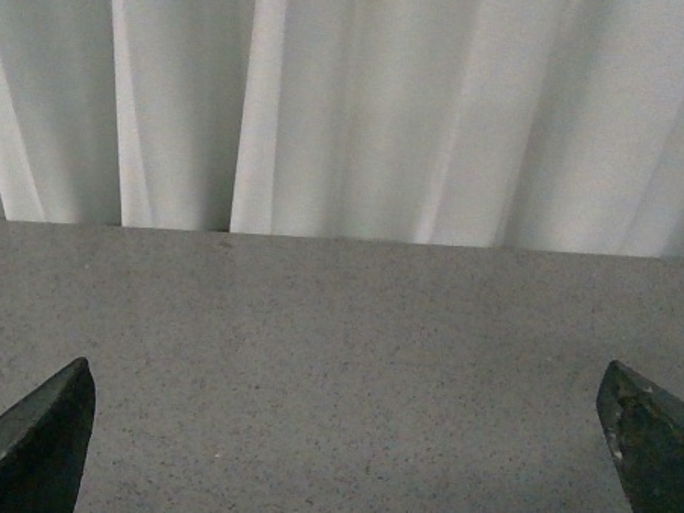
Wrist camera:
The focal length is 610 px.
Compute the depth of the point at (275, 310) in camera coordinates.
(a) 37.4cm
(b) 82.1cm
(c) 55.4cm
c

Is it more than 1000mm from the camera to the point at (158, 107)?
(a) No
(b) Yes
a

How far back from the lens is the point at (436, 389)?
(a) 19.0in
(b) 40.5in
a

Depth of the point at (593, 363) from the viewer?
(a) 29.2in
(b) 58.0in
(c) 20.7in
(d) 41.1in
c

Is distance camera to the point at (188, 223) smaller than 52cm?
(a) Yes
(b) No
b

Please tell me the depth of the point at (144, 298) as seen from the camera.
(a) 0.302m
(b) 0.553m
b

